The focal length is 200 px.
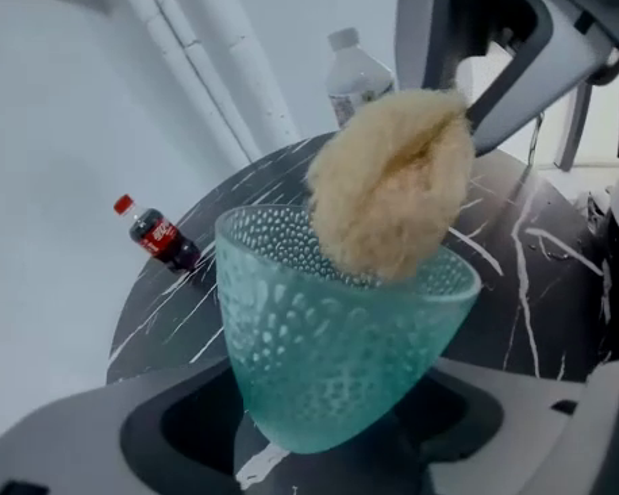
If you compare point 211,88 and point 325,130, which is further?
point 325,130

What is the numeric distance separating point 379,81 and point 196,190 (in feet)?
2.699

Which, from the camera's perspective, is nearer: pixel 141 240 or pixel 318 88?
pixel 141 240

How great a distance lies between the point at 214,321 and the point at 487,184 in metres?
0.398

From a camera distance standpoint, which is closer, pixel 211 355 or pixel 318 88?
pixel 211 355

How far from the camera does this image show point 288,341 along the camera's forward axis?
0.059m

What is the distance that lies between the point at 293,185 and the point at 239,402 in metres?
0.347

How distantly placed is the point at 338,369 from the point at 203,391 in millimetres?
55

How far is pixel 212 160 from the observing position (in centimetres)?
79.7

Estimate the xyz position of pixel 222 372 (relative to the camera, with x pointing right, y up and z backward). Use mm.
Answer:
(-40, -57, -80)

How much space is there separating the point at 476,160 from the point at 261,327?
362 mm

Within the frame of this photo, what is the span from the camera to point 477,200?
20.4 cm

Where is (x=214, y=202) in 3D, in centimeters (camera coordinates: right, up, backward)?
(-23.7, 11.4, -47.8)

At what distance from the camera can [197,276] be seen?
310 millimetres

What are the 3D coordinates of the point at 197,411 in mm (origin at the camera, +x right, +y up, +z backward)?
(-44, -64, -60)

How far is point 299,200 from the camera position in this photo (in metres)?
0.334

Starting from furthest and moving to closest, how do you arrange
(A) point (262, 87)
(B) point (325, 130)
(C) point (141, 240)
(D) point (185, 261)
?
(B) point (325, 130)
(A) point (262, 87)
(D) point (185, 261)
(C) point (141, 240)

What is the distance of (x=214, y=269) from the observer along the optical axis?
0.304 meters

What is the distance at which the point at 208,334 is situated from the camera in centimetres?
22.8

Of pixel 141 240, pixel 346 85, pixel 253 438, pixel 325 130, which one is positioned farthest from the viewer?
pixel 325 130

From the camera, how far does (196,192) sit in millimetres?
783

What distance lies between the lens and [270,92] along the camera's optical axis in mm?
482

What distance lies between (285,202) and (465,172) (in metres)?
0.314
